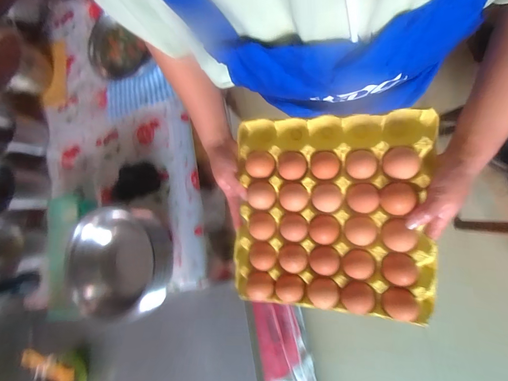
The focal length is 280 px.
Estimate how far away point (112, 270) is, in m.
0.553
